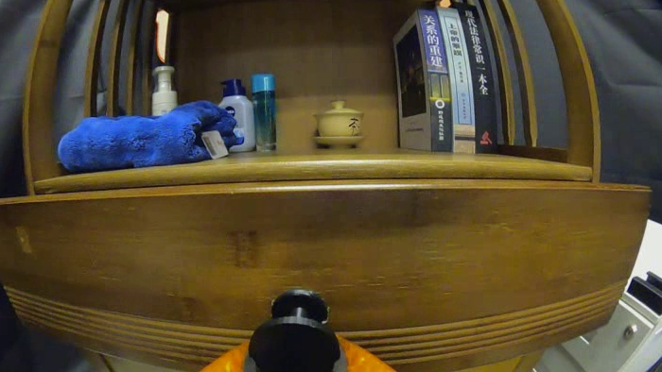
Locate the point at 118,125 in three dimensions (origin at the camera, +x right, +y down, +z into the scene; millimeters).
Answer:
(-202, -75, 245)

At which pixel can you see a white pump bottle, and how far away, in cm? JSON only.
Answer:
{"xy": [165, 92], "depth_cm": 45.8}

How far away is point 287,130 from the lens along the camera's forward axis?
57.5cm

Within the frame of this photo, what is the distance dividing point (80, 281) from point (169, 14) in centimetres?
62.5

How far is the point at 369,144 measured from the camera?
586 mm

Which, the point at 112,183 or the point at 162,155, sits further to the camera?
the point at 162,155

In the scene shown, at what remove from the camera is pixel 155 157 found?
0.248 m

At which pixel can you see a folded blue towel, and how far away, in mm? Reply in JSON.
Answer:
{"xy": [145, 139], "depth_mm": 243}

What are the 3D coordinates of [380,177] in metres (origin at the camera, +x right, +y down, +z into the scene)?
(0.036, -0.008, 0.219)

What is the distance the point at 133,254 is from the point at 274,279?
8.6 cm

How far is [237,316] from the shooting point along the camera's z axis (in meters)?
0.153

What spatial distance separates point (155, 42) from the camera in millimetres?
455

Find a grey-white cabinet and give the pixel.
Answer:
[636, 320]

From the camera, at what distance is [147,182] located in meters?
0.215

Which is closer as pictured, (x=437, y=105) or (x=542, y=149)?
(x=542, y=149)

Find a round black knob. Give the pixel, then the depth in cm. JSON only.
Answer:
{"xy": [296, 339], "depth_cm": 10.8}

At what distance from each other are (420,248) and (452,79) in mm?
336

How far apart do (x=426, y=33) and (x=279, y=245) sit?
1.313 feet

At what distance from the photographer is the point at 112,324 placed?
15.3cm

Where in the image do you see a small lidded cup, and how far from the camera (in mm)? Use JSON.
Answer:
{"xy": [339, 124], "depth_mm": 484}

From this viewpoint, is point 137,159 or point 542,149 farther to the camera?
point 542,149

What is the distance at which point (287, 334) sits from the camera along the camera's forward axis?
108mm
